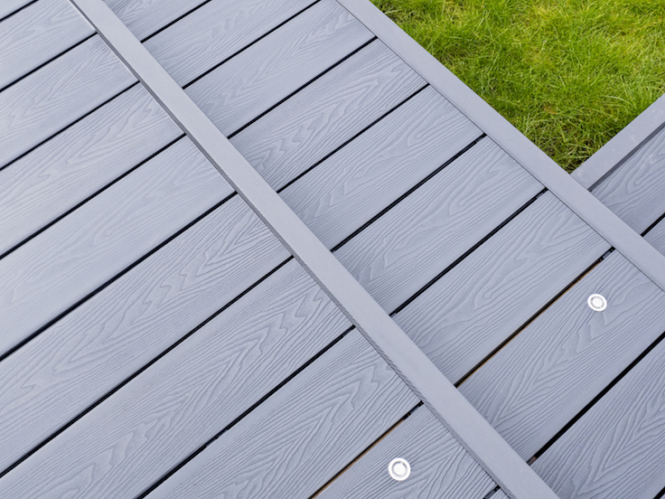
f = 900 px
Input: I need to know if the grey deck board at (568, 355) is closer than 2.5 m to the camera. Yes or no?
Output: yes
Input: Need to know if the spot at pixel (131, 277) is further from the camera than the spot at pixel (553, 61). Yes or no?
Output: no
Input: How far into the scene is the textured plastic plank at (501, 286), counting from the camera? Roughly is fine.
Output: about 1.3 m
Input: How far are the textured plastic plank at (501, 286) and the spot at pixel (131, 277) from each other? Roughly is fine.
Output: about 0.5 m
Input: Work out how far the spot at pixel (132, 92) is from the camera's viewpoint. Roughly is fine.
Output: about 1.4 m
